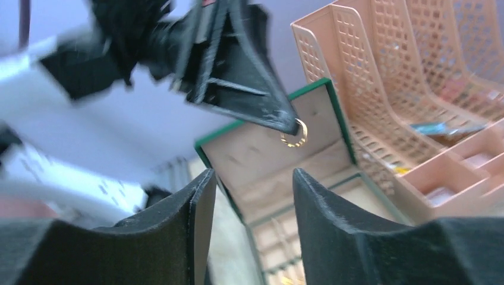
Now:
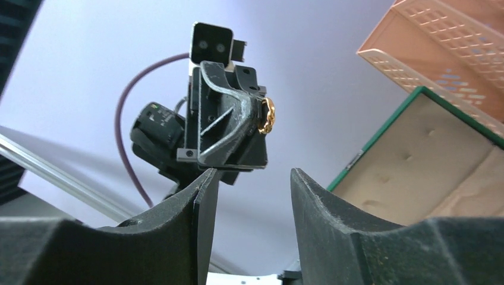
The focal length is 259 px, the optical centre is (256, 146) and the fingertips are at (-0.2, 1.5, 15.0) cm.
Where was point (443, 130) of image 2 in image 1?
[322, 116]
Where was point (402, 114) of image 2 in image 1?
[304, 94]
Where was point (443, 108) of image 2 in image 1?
[330, 100]
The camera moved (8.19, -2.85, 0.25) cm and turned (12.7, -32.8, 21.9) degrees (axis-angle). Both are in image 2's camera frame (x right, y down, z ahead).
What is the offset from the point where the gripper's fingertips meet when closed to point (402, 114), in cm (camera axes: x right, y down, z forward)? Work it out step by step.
Same point in image 1: (304, 94)
Lens distortion: small
With the camera's turn undone = (304, 94) rotated by (-12.7, 32.8, -21.9) degrees = (469, 94)
Shift in x = 469 − 402 = 67 px
Pixels from centre = 469 − 256 = 213 px
Depth = (focal length × move right − pixels from centre × move ahead) / shift = (259 × 8.19 − 213 × 0.25) / 67 = (2121.21 − 53.25) / 67 = 2067.96 / 67 = 30.9 cm
Right of the camera = (x − centre x) × depth / focal length = (402 − 256) × 30.9 / 259 = 17.4 cm
Down from the camera = (y − centre y) × depth / focal length = (114 − 146) × 30.9 / 259 = -3.8 cm
From the fingertips = (right, down, depth) − fingertips = (17.4, -3.8, 30.9) − (-0.2, 1.5, 15.0) = (17.6, -5.3, 15.9) cm
Is that point where the fingertips would close? no
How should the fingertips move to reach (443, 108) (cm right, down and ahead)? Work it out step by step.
Same point in image 1: (330, 100)
Lens distortion: small
With the camera's turn undone = (330, 100) rotated by (-12.7, 32.8, -21.9) degrees = (514, 83)
Shift in x = 514 − 443 = 71 px
Pixels from centre = 514 − 256 = 258 px
Depth = (focal length × move right − pixels from centre × move ahead) / shift = (259 × 8.19 − 258 × 0.25) / 71 = (2121.21 − 64.5) / 71 = 2056.71 / 71 = 29.0 cm
Right of the camera ≈ 21.2 cm
Down from the camera ≈ -4.4 cm
From the fingertips = (right, down, depth) − fingertips = (21.2, -4.4, 29.0) − (-0.2, 1.5, 15.0) = (21.4, -5.9, 14.0) cm
Is that point where the fingertips would close? no
